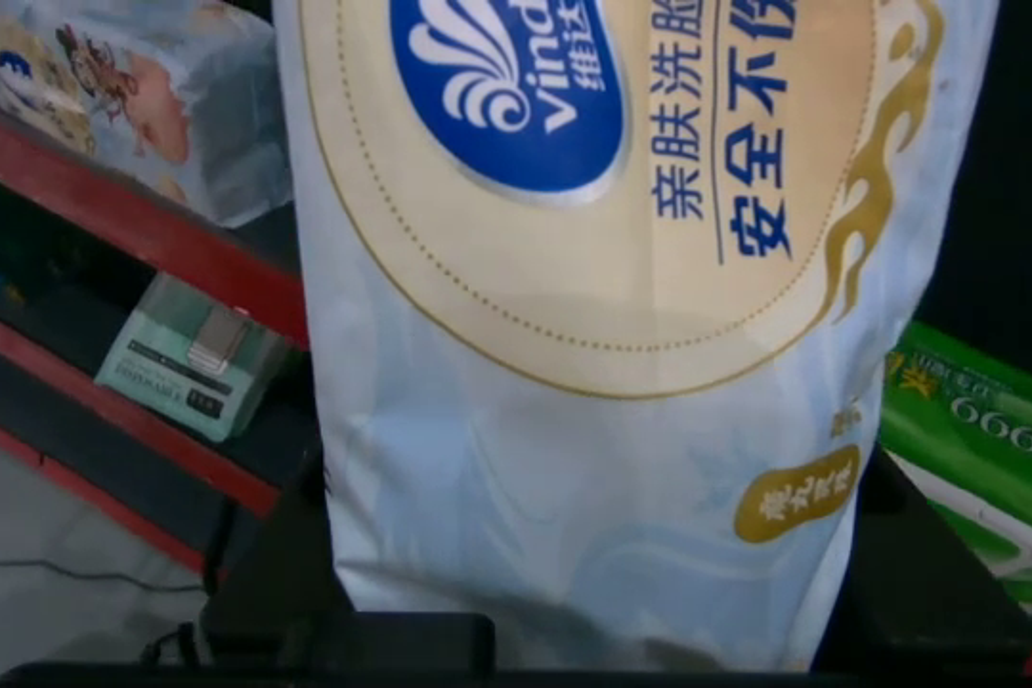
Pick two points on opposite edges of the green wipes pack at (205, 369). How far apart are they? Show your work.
True size ~ 18.0 cm
Endpoints: (126, 325), (260, 399)
Size in the image = sqrt((260 - 126)**2 + (399 - 325)**2) = 153 px
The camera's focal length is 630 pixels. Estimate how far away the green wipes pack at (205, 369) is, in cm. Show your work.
Depth = focal length * true size / size in the image = 630 * 18.0 / 153 = 74.1 cm
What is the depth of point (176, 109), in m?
0.33
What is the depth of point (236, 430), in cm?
75.2
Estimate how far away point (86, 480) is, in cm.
120.4
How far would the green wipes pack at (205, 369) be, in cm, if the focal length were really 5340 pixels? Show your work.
Depth = focal length * true size / size in the image = 5340 * 18.0 / 153 = 628.2 cm
